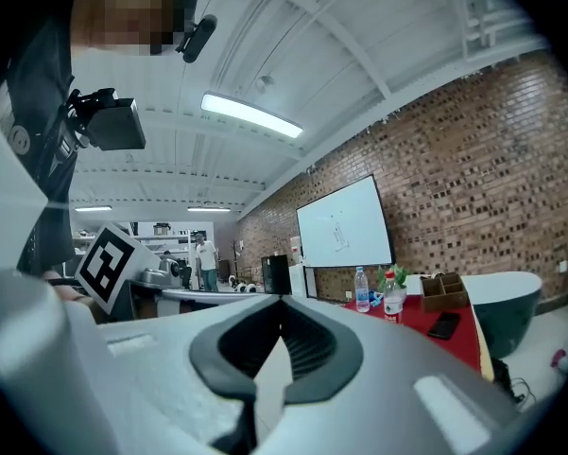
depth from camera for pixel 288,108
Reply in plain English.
About 5.3 ft.
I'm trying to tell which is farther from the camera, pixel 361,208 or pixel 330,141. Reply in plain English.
The farther one is pixel 330,141.
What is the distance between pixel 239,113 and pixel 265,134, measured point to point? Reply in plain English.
3.1 ft or so.
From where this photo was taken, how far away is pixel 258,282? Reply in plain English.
Around 10.4 ft.
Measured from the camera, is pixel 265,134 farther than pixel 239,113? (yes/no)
Yes
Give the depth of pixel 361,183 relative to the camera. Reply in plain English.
Estimated at 4.5 ft.
